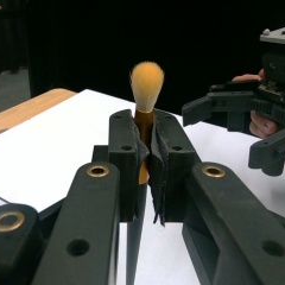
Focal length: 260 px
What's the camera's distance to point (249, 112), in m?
0.313 m
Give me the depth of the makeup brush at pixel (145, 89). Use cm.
10.0 cm
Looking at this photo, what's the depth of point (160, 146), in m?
0.092 m
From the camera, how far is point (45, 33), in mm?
1313 mm
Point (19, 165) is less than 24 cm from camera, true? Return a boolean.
False
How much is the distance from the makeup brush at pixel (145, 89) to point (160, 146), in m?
0.024 m
